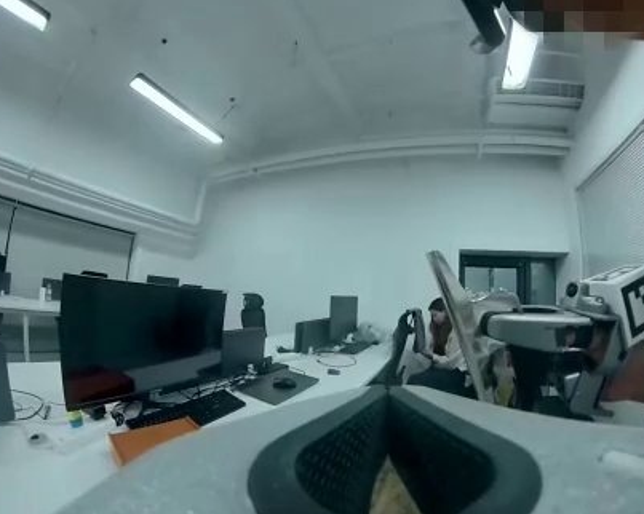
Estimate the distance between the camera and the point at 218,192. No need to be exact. 4.4 m
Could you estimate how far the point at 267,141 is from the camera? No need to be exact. 3.7 m
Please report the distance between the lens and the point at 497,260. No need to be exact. 2.3 m
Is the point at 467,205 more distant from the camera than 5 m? no
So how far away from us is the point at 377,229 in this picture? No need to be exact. 2.8 m
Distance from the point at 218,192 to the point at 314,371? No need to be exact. 4.0 m
